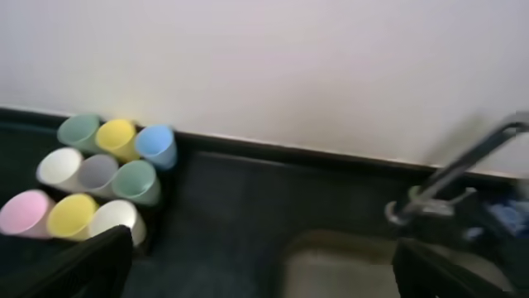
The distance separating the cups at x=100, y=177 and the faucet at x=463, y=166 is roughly 633mm.
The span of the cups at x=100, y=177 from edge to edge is 67mm.
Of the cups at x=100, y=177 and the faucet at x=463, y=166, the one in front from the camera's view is the faucet.
